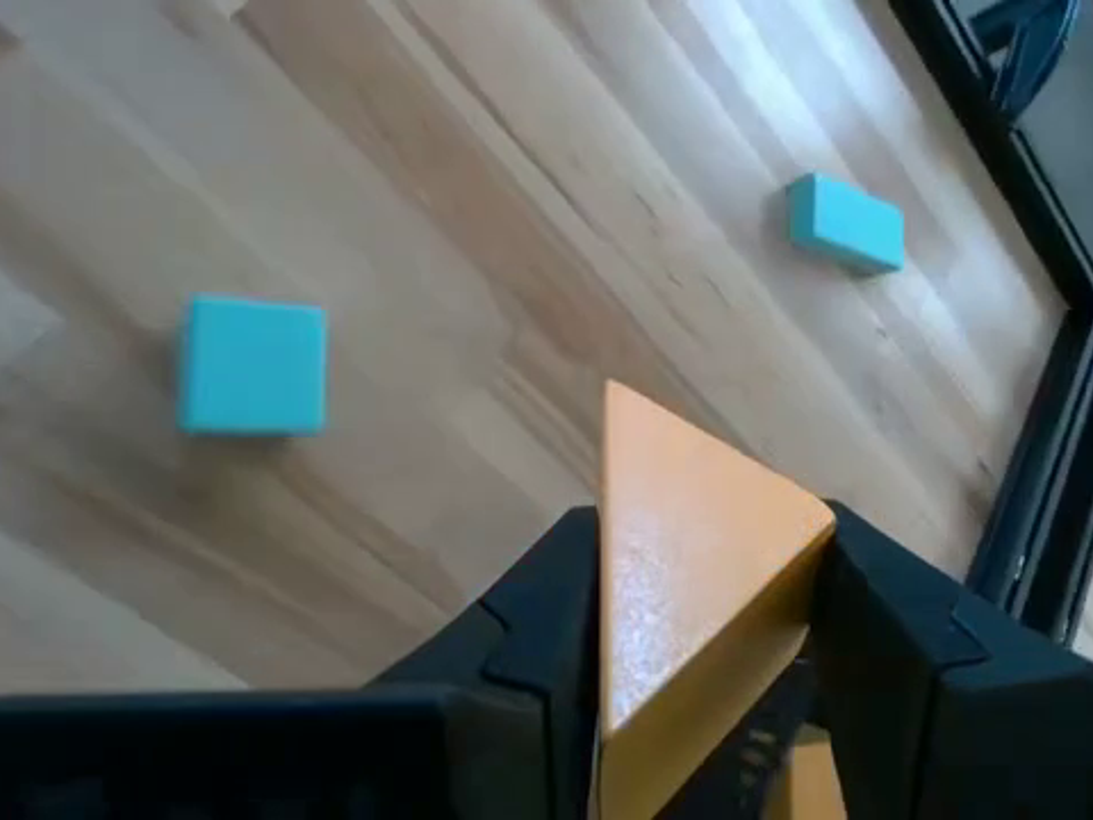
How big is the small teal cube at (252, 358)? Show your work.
Actual span ≈ 3.2 cm
Edges: (251, 432), (254, 300)
Span in pixels = √((254 − 251)² + (432 − 300)²) = 132 px
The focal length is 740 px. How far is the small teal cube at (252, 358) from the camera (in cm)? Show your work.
Depth = focal length × actual span ÷ span in pixels = 740 × 3.2 ÷ 132 = 17.9 cm
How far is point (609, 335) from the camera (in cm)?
27.0
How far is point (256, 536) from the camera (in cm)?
19.9
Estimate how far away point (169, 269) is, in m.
0.192
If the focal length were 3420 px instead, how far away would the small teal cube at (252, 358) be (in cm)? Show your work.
Depth = focal length × actual span ÷ span in pixels = 3420 × 3.2 ÷ 132 = 82.9 cm
